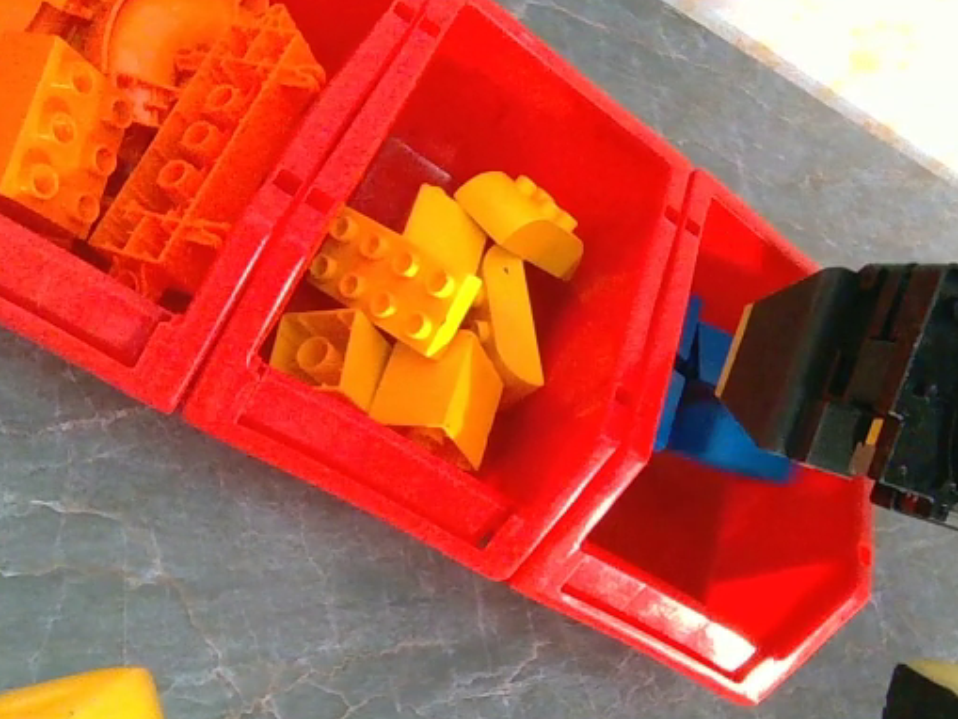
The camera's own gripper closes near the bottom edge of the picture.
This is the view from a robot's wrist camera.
distance from camera to the red tray at [477, 96]	12 inches
